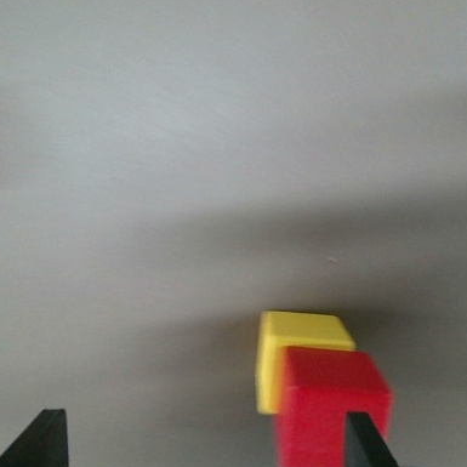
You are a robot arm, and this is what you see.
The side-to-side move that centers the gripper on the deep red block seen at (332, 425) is 5.2 centimeters right.
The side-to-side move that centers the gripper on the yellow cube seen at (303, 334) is 4.7 centimeters right.
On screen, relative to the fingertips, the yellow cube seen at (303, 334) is higher.
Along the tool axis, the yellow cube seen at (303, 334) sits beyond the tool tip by 9.6 centimeters.
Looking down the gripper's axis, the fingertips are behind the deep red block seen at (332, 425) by 3.7 centimeters.
